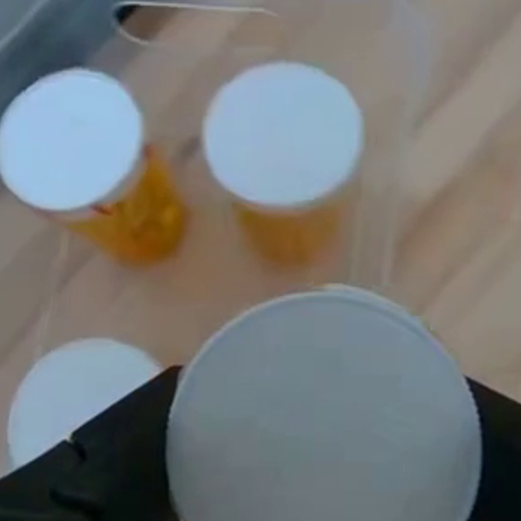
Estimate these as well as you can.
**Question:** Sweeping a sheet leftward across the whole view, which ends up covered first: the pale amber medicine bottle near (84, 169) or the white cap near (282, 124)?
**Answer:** the white cap

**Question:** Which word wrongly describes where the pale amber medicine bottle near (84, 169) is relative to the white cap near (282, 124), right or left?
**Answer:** right

